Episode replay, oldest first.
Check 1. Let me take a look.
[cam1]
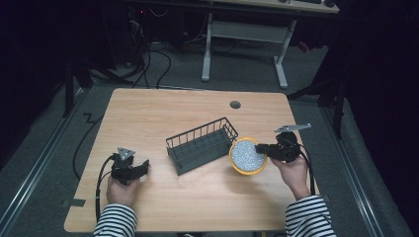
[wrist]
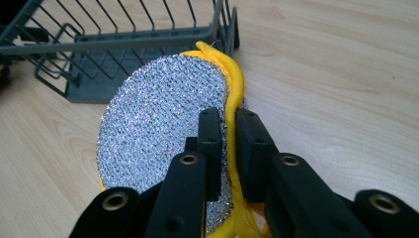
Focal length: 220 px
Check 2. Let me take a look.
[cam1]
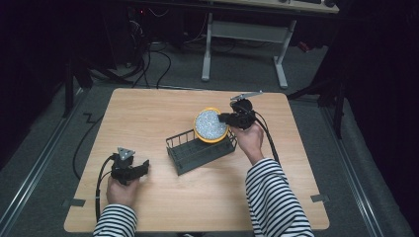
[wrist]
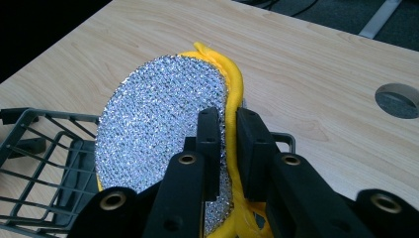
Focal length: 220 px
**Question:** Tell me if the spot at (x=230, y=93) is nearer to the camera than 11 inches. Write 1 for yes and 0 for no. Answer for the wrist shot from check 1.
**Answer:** 1

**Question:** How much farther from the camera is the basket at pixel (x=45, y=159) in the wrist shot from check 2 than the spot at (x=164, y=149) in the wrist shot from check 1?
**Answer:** 3.7 inches

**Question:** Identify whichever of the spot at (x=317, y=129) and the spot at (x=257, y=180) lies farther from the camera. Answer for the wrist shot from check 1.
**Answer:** The spot at (x=317, y=129)

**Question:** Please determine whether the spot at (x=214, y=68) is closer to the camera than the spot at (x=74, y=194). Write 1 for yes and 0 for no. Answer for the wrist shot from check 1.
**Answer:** 1

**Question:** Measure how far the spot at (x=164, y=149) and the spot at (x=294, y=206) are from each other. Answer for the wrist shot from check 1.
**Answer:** About 3.1 inches

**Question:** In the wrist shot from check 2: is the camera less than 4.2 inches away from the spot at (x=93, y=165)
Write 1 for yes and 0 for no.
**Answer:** 0

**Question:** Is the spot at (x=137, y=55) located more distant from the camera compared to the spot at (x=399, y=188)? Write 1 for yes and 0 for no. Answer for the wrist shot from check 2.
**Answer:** 1

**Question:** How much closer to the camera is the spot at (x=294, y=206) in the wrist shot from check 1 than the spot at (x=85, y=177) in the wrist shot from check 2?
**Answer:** 6.4 inches

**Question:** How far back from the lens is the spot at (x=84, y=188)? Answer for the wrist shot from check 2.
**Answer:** About 8.3 inches

